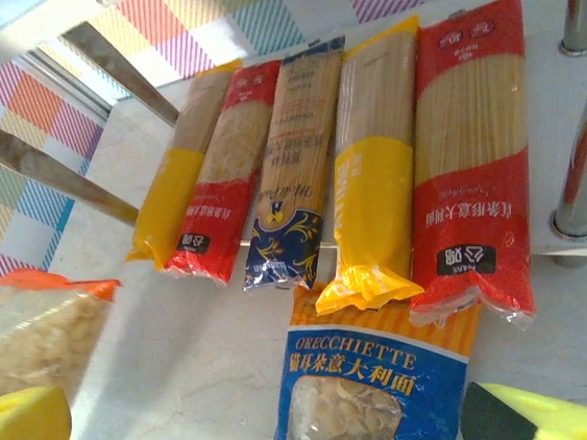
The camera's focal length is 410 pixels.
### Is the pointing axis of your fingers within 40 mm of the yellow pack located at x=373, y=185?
no

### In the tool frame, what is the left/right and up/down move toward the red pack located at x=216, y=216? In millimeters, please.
48 mm left, then 85 mm down

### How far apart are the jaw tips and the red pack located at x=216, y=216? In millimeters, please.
351 mm

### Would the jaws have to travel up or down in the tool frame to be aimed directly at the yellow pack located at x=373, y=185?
down

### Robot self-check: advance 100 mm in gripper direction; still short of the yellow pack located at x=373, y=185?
yes

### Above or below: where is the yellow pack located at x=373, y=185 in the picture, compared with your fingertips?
above

